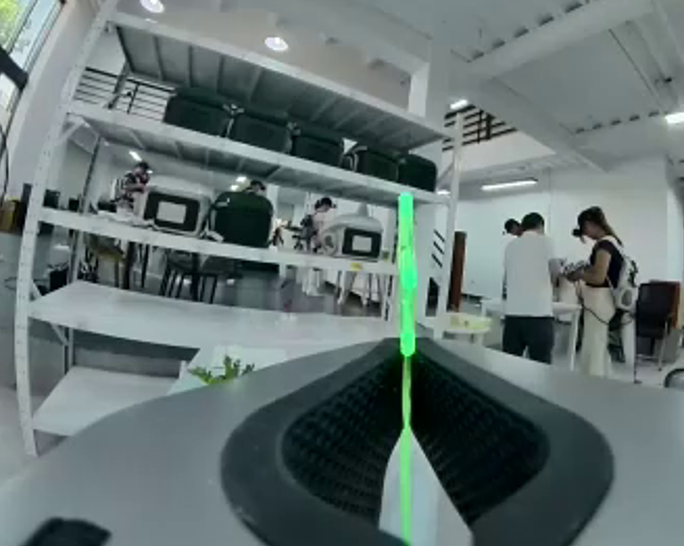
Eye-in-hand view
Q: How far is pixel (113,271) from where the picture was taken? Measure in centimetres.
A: It's 297.7 cm away.
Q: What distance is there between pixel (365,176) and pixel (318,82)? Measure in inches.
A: The distance is about 20.9 in.
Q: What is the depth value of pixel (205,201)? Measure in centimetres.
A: I'd estimate 140.3 cm.
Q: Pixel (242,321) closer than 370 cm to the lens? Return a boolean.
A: true
